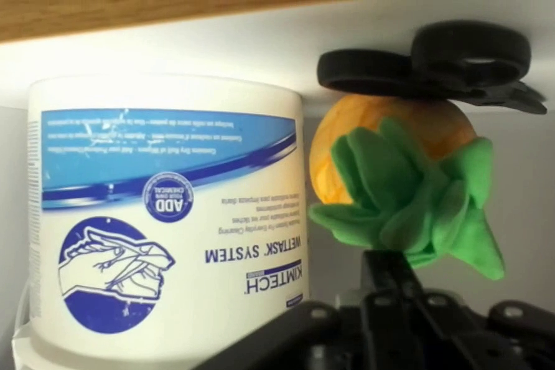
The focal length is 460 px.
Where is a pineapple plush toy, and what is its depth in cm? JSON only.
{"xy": [400, 154], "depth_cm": 17.7}
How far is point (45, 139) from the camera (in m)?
0.221
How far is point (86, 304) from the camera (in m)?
0.219
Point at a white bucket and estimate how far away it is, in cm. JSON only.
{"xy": [167, 157], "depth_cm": 21.2}
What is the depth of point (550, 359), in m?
0.109
